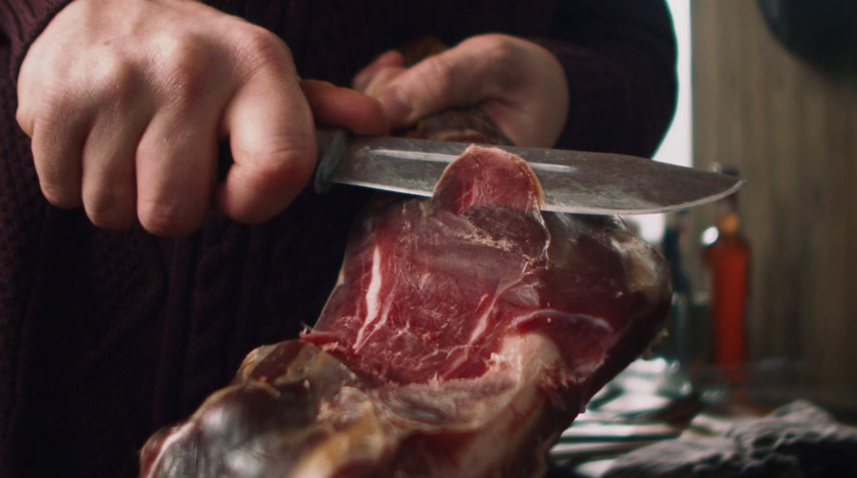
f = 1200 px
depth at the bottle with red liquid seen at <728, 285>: 143.2cm
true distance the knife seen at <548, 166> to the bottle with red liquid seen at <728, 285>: 102.5cm
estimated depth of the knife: 46.0cm
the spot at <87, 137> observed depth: 44.4cm
